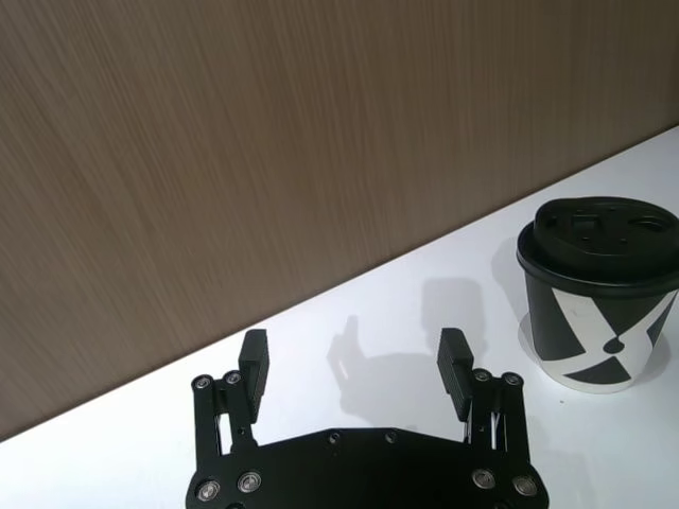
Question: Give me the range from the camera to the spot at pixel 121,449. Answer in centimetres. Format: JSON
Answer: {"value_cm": 29.4}

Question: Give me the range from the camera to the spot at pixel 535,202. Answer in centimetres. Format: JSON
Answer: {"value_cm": 49.0}

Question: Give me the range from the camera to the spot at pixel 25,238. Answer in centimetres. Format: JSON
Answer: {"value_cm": 28.7}

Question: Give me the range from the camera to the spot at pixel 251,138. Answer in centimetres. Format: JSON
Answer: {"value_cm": 33.4}

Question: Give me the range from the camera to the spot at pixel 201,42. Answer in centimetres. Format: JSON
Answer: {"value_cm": 29.2}

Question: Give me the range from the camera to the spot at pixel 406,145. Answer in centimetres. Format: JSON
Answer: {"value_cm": 40.5}

